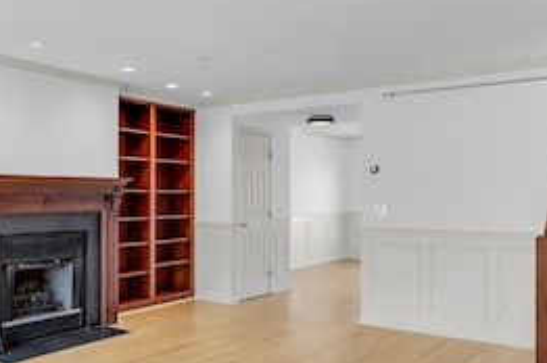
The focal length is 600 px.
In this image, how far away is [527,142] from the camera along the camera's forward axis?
5691mm

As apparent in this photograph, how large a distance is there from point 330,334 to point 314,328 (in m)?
0.28

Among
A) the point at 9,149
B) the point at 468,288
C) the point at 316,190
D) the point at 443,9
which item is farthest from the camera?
the point at 316,190

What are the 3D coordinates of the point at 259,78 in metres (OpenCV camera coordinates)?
(-0.17, -0.99, 5.99)

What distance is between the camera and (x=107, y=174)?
231 inches

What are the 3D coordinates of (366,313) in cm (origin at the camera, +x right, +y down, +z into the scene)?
(88, 134, 631)

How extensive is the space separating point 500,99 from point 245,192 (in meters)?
3.00

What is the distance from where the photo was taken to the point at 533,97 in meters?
5.69

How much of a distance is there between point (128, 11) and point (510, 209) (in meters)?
3.76

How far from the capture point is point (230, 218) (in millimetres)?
7330

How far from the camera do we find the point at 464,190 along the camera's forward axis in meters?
5.94

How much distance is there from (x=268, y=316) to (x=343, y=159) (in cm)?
630

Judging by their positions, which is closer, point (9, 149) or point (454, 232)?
point (9, 149)

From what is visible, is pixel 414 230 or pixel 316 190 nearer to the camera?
pixel 414 230

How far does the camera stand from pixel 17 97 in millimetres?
4904

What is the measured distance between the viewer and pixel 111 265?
5739mm

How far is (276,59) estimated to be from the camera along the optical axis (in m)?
5.23

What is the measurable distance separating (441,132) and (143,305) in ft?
11.7

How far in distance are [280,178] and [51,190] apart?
3.84 m

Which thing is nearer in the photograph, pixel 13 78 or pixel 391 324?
pixel 13 78

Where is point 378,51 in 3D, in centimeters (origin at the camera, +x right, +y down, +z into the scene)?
(77, -101, 508)

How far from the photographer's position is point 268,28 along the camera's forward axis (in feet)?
14.1

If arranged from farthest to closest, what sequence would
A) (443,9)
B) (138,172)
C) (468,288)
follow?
(138,172) → (468,288) → (443,9)
